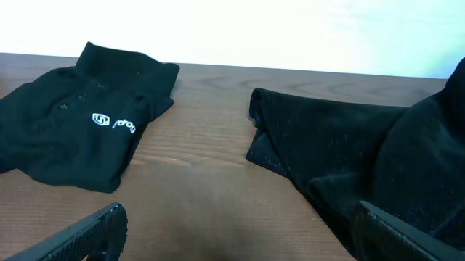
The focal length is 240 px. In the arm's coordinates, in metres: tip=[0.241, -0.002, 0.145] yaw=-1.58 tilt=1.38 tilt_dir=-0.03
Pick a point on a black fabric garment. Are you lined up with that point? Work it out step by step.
Black fabric garment: pixel (76, 116)
Where the gripper would land if it went straight down: below the image
Error right in the image ≈ -0.208 m
Error up in the image ≈ 0.214 m
Image right, in the arm's axes = (cos(yaw), sin(yaw)) = (cos(-1.58), sin(-1.58)) = (-0.009, -1.000)
Image up, in the arm's axes = (-sin(yaw), cos(yaw)) = (1.000, -0.009)
Move = error right × image right + error up × image up = -0.208 × (-0.009, -1.000) + 0.214 × (1.000, -0.009) = (0.216, 0.206) m
Target = tip + move = (0.241, -0.002) + (0.216, 0.206) = (0.457, 0.204) m
Length of the move = √(0.216² + 0.206²) = 0.298 m
Lined up (within 0.02 m)? 0.298 ≥ 0.02, so no
